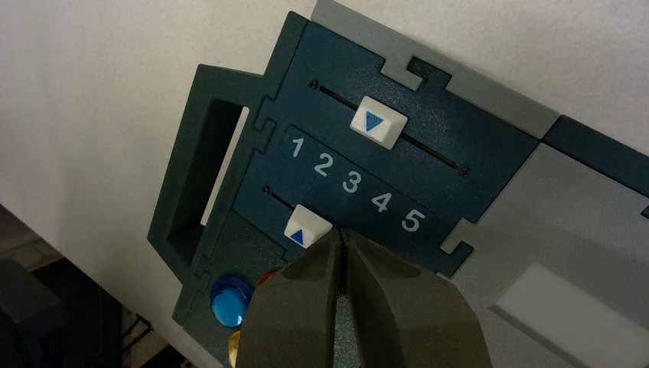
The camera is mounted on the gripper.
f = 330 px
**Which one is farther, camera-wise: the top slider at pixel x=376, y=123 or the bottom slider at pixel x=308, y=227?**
I think the bottom slider.

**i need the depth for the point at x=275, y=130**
Looks like 152 millimeters.

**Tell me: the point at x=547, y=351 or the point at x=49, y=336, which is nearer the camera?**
That would be the point at x=547, y=351.

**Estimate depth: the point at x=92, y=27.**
It's 310 millimeters away.

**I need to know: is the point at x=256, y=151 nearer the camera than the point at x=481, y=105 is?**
No.

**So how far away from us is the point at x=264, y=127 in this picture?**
Somewhere near 154 millimeters.

